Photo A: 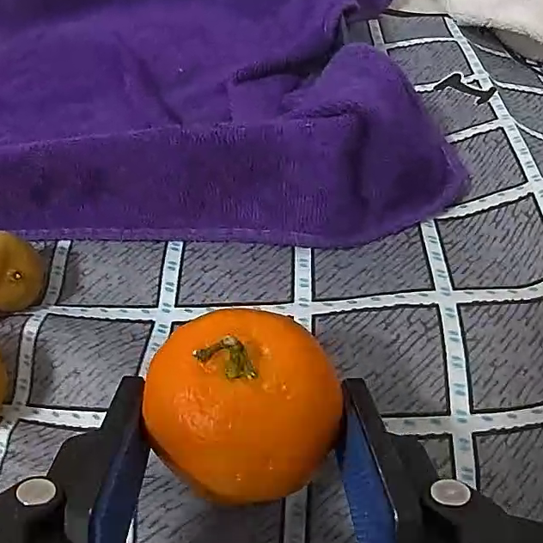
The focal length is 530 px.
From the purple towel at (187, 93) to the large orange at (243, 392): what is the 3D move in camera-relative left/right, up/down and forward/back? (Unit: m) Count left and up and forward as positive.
[-0.026, -0.099, -0.140]
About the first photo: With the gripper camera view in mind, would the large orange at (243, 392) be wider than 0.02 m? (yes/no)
yes
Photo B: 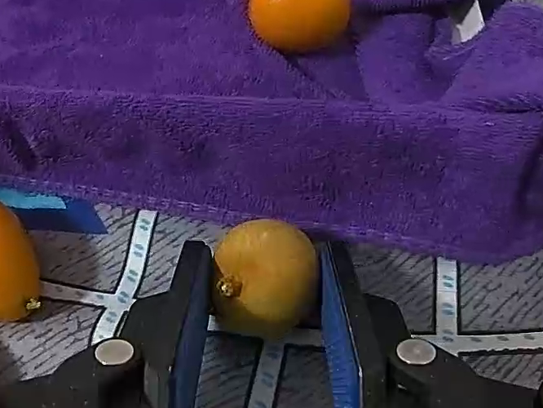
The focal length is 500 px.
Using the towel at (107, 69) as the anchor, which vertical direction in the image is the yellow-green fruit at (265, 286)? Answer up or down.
down
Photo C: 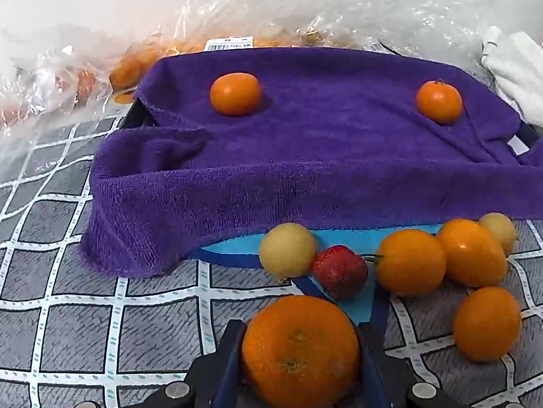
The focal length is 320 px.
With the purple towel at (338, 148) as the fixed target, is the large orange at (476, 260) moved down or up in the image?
up
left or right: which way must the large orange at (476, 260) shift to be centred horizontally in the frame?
left
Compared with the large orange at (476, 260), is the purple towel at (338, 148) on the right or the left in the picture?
left
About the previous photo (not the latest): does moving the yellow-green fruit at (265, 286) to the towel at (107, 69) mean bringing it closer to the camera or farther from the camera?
farther
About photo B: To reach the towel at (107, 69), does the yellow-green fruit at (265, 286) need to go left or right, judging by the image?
left
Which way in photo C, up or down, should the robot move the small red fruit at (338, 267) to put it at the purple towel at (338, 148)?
up
